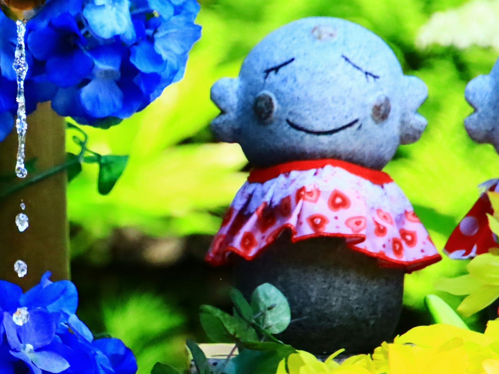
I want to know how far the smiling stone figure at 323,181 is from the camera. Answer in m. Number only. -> 1.96
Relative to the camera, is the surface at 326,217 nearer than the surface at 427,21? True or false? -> true
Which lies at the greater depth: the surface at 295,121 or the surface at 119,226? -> surface at 119,226
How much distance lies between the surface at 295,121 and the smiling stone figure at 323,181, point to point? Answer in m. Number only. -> 0.07
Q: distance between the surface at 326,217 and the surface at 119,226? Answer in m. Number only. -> 0.55
